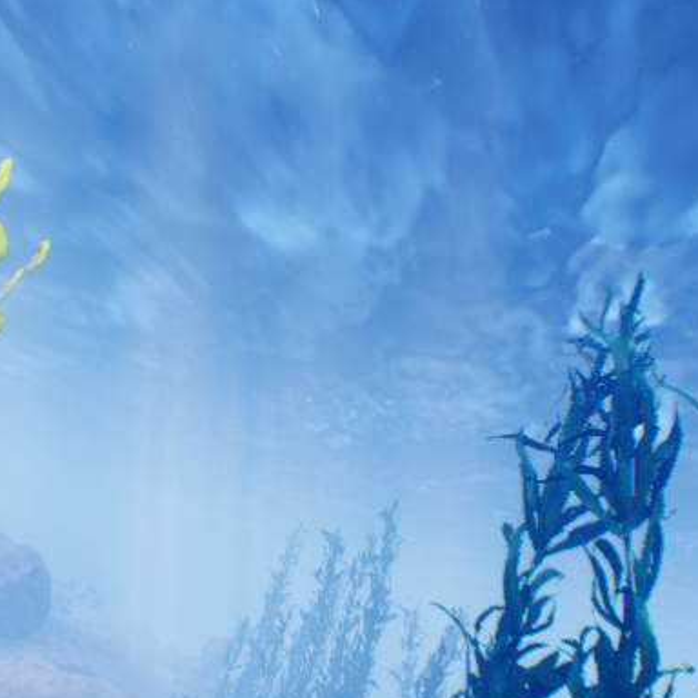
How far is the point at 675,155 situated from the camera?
10.7 m

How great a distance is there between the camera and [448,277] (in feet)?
49.4

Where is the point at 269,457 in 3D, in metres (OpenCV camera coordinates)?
(-4.64, 6.40, 32.98)

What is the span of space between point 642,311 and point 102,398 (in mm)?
28656

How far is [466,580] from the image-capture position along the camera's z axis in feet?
152

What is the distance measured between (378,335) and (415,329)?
1.32 meters

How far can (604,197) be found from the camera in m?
11.8

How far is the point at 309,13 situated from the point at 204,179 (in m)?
5.22

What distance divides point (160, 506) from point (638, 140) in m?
61.3

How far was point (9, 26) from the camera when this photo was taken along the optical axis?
12.5 metres

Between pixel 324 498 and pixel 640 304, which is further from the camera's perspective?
pixel 324 498

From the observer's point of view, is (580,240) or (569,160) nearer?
(569,160)

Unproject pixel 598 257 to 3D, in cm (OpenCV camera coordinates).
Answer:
(525, -183, 1309)

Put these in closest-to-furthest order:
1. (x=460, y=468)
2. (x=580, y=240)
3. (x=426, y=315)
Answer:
(x=580, y=240) → (x=426, y=315) → (x=460, y=468)

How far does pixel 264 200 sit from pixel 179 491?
139ft

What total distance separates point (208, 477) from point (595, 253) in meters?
35.3

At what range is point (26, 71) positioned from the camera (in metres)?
13.4

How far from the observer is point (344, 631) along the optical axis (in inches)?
704

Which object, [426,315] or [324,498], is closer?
[426,315]

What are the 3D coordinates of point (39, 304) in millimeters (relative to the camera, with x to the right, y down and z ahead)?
(-13002, -1753, 24070)

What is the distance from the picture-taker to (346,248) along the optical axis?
600 inches

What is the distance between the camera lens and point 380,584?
596 inches

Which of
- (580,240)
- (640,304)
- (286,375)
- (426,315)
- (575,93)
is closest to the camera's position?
(575,93)
